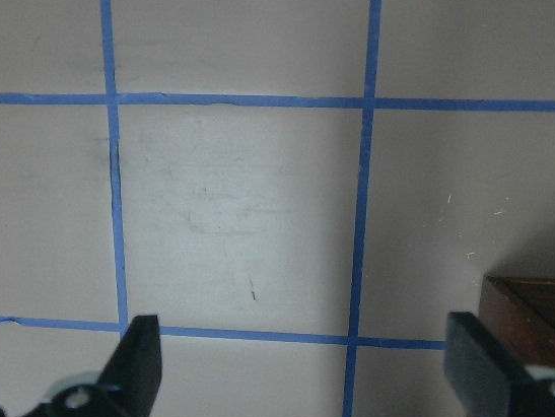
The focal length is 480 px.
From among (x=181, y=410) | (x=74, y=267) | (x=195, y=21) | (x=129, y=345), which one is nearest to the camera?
(x=129, y=345)

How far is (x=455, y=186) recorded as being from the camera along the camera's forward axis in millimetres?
444

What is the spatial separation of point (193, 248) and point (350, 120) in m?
0.20

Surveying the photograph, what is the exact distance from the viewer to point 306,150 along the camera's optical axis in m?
0.44

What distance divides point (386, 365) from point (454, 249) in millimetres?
140

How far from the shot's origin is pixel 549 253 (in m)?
0.46

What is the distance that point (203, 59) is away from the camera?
428 millimetres

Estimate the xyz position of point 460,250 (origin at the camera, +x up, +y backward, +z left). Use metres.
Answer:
(-0.040, -0.459, -0.175)

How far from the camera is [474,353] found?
12.4 centimetres

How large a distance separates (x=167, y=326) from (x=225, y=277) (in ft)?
0.27

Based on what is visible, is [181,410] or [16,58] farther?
[181,410]

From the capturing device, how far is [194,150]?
0.45 metres

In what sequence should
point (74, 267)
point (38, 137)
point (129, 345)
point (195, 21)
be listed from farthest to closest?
point (74, 267), point (38, 137), point (195, 21), point (129, 345)

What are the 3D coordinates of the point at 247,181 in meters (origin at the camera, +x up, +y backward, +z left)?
(0.026, -0.453, 0.029)

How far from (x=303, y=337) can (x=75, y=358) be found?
24.7cm

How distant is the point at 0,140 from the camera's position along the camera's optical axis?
0.46 m

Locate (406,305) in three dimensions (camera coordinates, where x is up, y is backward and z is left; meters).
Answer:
(-0.097, -0.476, -0.128)

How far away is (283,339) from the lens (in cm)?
49.2

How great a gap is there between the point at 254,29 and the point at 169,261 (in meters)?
0.24

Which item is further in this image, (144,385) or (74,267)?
(74,267)

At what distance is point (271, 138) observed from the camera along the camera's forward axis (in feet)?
1.45

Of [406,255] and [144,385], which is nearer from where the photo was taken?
[144,385]

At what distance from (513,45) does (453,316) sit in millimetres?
358
